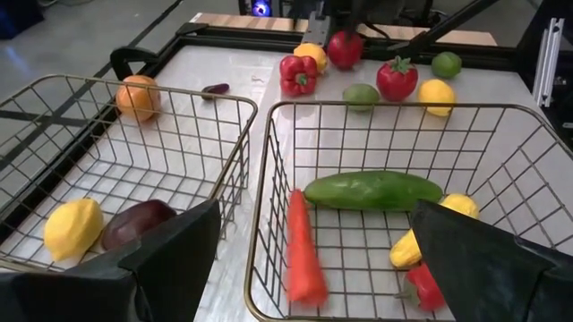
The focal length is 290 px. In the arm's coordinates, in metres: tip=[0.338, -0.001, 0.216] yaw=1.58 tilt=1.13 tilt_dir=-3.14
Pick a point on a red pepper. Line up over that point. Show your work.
Red pepper: pixel (299, 68)
Going straight down, the gripper lands: below the image
Error right in the image ≈ 0.009 m
Error up in the image ≈ 0.414 m
Image right, in the arm's axes = (cos(yaw), sin(yaw)) = (cos(1.58), sin(1.58)) = (-0.009, 1.000)
Image up, in the arm's axes = (-sin(yaw), cos(yaw)) = (-1.000, -0.009)
Move = error right × image right + error up × image up = 0.009 × (-0.009, 1.000) + 0.414 × (-1.000, -0.009) = (-0.414, 0.005) m
Target = tip + move = (0.338, -0.001) + (-0.414, 0.005) = (-0.076, 0.004) m
Distance to move = √((-0.414)² + 0.005²) = 0.414 m
Lined up already (within 0.02 m)? 0.414 ≥ 0.02, so no
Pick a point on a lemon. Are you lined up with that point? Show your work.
Lemon: pixel (74, 224)
Going straight down, the gripper lands: below the image
Error right in the image ≈ -0.237 m
Error up in the image ≈ 0.106 m
Image right, in the arm's axes = (cos(yaw), sin(yaw)) = (cos(1.58), sin(1.58)) = (-0.009, 1.000)
Image up, in the arm's axes = (-sin(yaw), cos(yaw)) = (-1.000, -0.009)
Move = error right × image right + error up × image up = -0.237 × (-0.009, 1.000) + 0.106 × (-1.000, -0.009) = (-0.104, -0.238) m
Target = tip + move = (0.338, -0.001) + (-0.104, -0.238) = (0.234, -0.239) m
Distance to move = √((-0.104)² + (-0.238)²) = 0.260 m
Lined up (within 0.02 m)? 0.260 ≥ 0.02, so no
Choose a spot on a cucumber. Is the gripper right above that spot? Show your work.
Cucumber: pixel (367, 190)
Going straight down, the gripper lands: below the image
Error right in the image ≈ 0.082 m
Error up in the image ≈ 0.151 m
Image right, in the arm's axes = (cos(yaw), sin(yaw)) = (cos(1.58), sin(1.58)) = (-0.009, 1.000)
Image up, in the arm's axes = (-sin(yaw), cos(yaw)) = (-1.000, -0.009)
Move = error right × image right + error up × image up = 0.082 × (-0.009, 1.000) + 0.151 × (-1.000, -0.009) = (-0.152, 0.081) m
Target = tip + move = (0.338, -0.001) + (-0.152, 0.081) = (0.186, 0.080) m
Distance to move = √((-0.152)² + 0.081²) = 0.172 m
Lined up (within 0.02 m)? 0.172 ≥ 0.02, so no
